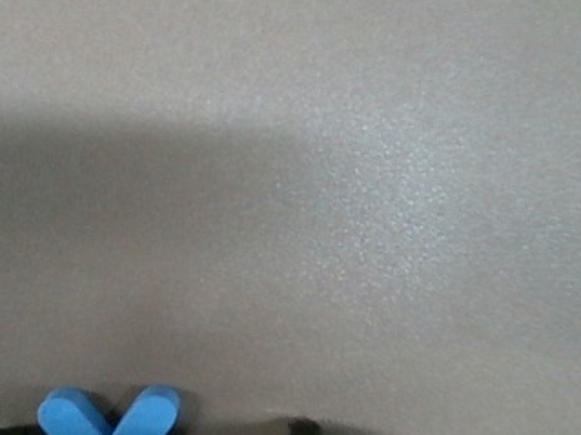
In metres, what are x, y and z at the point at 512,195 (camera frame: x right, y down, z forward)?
(0.047, -0.005, 0.158)

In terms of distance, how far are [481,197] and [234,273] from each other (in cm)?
5.6

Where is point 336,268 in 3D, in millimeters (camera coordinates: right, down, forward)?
(9, 11, 153)

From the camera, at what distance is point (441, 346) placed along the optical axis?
0.16 meters

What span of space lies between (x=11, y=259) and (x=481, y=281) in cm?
10.1

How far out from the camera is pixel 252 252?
0.15m

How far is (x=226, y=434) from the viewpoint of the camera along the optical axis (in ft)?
0.50

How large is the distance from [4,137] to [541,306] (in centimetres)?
12.1

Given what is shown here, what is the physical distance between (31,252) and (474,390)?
0.326ft

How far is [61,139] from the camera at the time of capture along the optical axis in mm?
145

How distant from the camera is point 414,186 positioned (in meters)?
0.15

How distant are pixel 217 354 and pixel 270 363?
1.1 centimetres

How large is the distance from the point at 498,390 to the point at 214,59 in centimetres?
9.4

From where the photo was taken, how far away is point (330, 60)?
151mm

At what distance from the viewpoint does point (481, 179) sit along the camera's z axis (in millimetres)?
157

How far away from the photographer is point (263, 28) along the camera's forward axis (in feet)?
0.49

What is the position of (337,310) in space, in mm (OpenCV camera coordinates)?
(10, 20, 154)

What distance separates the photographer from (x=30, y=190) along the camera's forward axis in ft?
0.47
